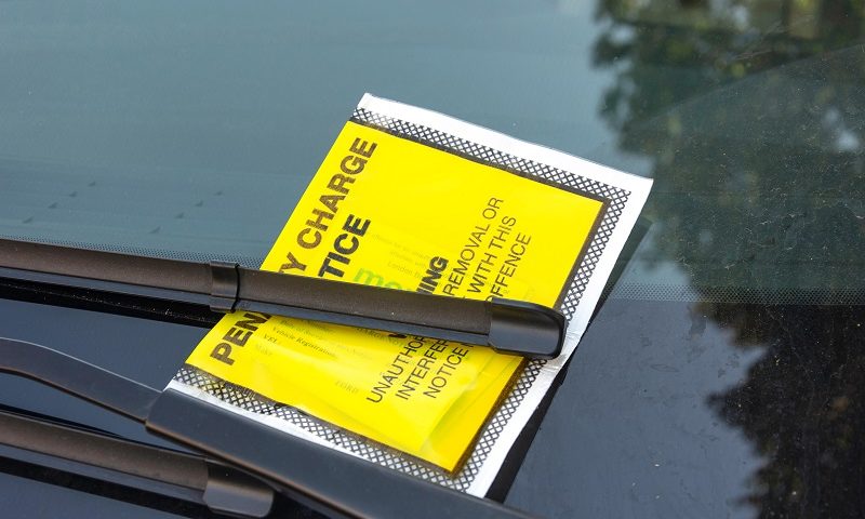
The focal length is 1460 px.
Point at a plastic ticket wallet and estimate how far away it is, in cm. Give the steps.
Position in the image: (435, 248)
Edges: (266, 423), (571, 157)
Size in the image = √((571 - 266)² + (423 - 157)²) = 405 px
Physical size ≈ 16.0 cm
Distance from the camera = focal length · physical size / size in the image = 1460 · 16.0 / 405 = 57.7 cm
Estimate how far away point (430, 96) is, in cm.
64.3
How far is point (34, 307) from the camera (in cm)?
59.5
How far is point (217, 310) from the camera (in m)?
0.575
